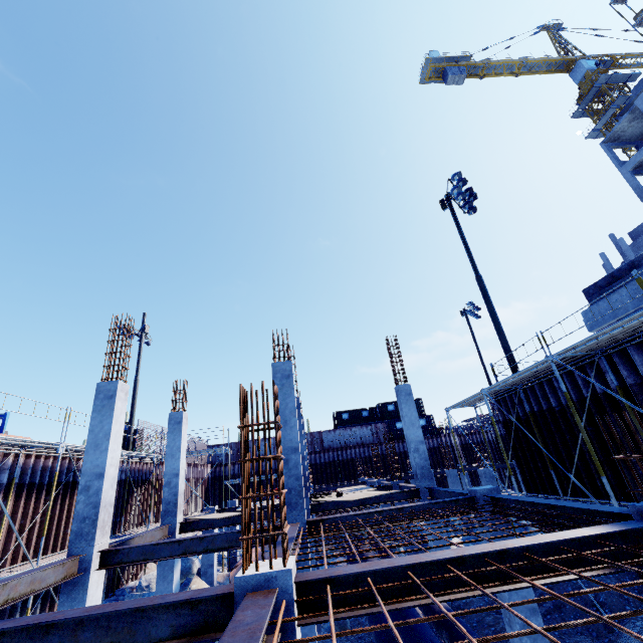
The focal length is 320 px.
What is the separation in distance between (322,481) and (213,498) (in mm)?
11611

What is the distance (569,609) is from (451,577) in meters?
9.06

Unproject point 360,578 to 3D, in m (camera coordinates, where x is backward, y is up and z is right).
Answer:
(-3.61, -2.88, 0.43)

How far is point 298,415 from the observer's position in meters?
13.8

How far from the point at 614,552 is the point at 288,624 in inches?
150

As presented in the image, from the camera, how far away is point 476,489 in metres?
8.23

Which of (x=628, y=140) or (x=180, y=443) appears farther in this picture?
(x=628, y=140)

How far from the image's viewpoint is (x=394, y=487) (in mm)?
17125

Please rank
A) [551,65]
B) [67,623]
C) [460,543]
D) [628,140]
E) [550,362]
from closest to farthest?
[67,623], [460,543], [550,362], [628,140], [551,65]

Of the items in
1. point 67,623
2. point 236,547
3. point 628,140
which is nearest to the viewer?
point 67,623

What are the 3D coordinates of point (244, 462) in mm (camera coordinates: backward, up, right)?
(-4035, -1772, -965)

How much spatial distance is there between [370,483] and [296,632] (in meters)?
25.3

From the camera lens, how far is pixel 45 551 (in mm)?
13195

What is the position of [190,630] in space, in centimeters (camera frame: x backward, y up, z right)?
(-340, -326, -139)

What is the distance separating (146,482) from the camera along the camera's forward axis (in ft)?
70.4

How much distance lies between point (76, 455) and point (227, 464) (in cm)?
2193

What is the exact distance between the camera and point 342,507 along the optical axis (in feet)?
41.3

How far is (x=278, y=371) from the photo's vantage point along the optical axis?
947cm

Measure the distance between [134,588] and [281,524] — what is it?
20.8 meters

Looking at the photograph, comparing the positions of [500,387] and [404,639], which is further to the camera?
[500,387]

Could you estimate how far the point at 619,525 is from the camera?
3.88m

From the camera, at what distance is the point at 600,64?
4419cm

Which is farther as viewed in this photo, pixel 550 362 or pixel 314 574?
pixel 550 362
